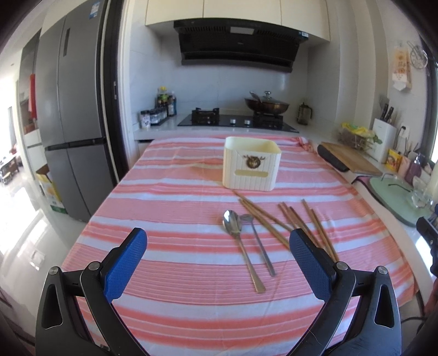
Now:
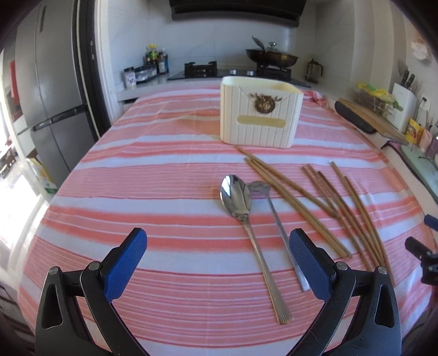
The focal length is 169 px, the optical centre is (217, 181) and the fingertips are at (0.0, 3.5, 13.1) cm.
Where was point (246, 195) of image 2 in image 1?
[238, 222]
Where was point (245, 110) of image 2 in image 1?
[239, 166]
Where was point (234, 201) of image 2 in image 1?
[231, 225]
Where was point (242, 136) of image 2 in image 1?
[237, 183]
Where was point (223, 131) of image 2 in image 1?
[224, 179]
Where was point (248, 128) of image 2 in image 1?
[242, 178]
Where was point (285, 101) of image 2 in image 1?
[267, 159]
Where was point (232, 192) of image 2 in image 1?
[230, 220]
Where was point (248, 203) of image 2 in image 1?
[239, 227]
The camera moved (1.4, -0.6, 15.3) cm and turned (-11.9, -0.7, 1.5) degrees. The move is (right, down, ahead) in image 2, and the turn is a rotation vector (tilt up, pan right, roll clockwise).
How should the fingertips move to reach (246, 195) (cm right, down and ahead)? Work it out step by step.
Match in image 1: (238, 222)
Lens distortion: small
Without the rotation = (238, 222) rotated by (11.9, 0.7, -1.5) degrees = (240, 186)
Parallax in y = 186 - 195 = -9 px, too small to triangulate
Depth by eye: about 22.7 cm
Right of the camera = (x - centre x) * depth / focal length = (246 - 217) * 22.7 / 169 = 3.9 cm
Down from the camera = (y - centre y) * depth / focal length = (195 - 181) * 22.7 / 169 = 1.9 cm
From the fingertips = (right, down, depth) - fingertips = (3.9, 1.9, 22.7) - (0.0, 3.5, 13.1) = (3.9, -1.6, 9.6) cm
Is that point where the fingertips would close? no
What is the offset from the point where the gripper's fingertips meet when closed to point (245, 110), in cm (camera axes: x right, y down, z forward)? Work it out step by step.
Match in image 1: (239, 166)
Lens distortion: too large to triangulate
Depth by eye: about 29.1 cm
Right of the camera: about 5.1 cm
Down from the camera: about -13.1 cm
From the fingertips = (right, down, depth) - fingertips = (5.1, -13.1, 29.1) - (0.0, 3.5, 13.1) = (5.1, -16.6, 16.0) cm
Is that point where the fingertips would close? no
